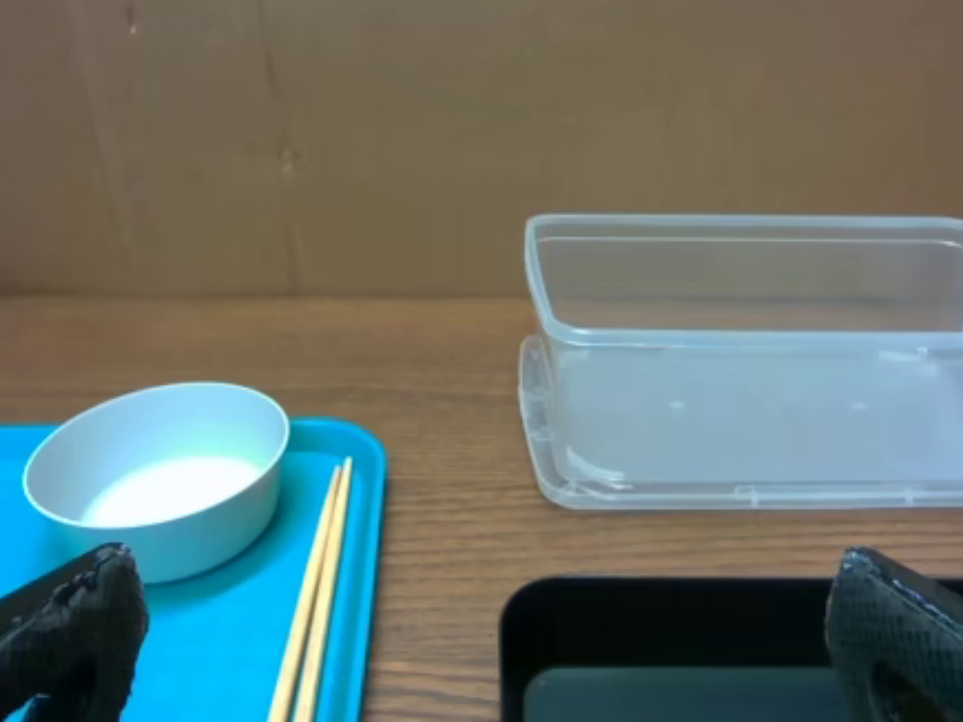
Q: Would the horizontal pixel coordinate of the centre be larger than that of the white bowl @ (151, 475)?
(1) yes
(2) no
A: (1) yes
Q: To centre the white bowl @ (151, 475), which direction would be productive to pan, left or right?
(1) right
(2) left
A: (2) left
